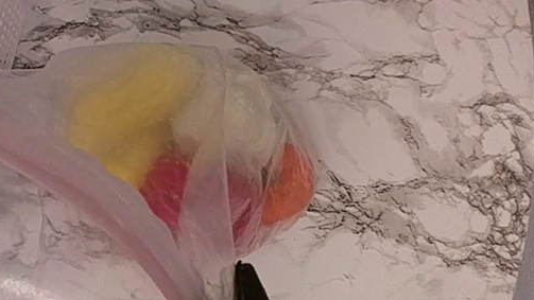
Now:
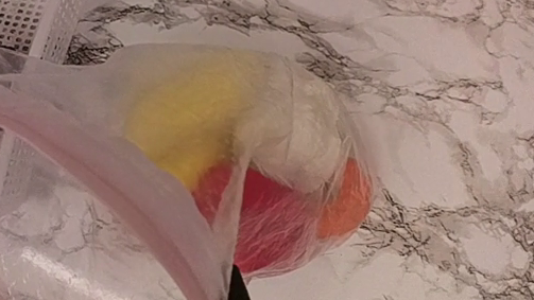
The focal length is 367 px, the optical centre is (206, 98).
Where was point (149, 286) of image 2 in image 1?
[113, 291]
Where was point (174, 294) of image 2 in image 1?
[138, 295]
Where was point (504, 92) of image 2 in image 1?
[442, 64]
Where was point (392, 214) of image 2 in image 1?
[340, 194]
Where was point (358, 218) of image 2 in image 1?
[303, 201]
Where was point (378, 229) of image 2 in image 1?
[328, 210]
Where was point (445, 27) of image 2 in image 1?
[374, 8]
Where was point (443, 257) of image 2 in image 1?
[398, 230]
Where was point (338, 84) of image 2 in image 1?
[270, 75]
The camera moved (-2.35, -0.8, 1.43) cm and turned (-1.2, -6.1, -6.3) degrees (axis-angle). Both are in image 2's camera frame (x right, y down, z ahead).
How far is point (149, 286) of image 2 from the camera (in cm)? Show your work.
In image 1: (113, 291)
Lens distortion: too large to triangulate
Depth by eye ~ 34.1 cm
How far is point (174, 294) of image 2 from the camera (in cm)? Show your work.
In image 1: (138, 295)
Lens distortion: too large to triangulate
Depth by eye ~ 33.5 cm
